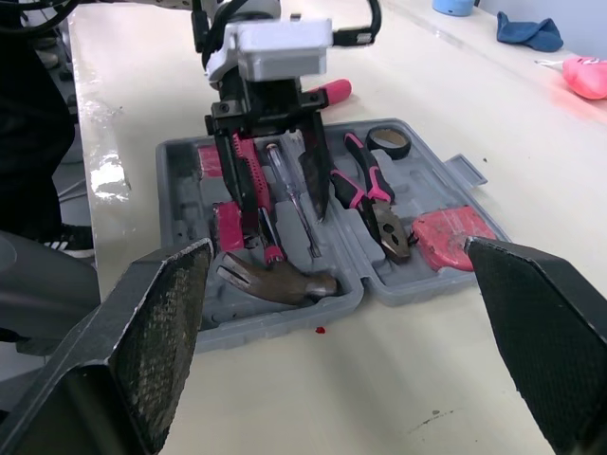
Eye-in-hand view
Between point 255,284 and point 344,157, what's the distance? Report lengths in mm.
159 millimetres
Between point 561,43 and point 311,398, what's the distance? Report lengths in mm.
731 millimetres
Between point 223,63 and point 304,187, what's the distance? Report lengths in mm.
114 millimetres
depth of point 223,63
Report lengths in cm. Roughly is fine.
23 centimetres
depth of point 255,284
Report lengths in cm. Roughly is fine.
23 centimetres
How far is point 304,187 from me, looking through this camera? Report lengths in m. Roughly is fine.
0.30 metres
